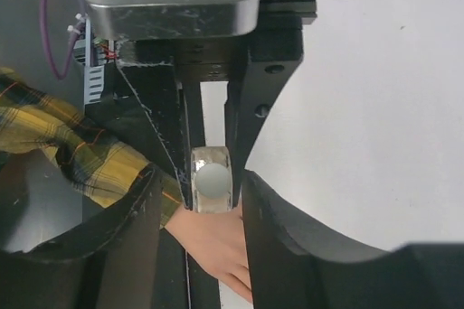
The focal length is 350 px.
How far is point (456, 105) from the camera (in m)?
0.420
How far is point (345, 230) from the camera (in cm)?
39.9
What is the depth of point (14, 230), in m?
0.460
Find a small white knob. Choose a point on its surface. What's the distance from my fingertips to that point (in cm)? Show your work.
Where the fingertips would meet: at (201, 180), depth: about 14.9 cm
Small white knob: at (213, 180), depth: about 18.6 cm
Ahead = object depth - fingertip depth = 18.6 - 14.9 = 3.7 cm
Right of the fingertips: about 0.6 cm
Down from the fingertips: about 0.4 cm
Distance = sqrt(ahead^2 + right^2 + down^2) = sqrt(3.7^2 + 0.6^2 + 0.4^2) = 3.8 cm
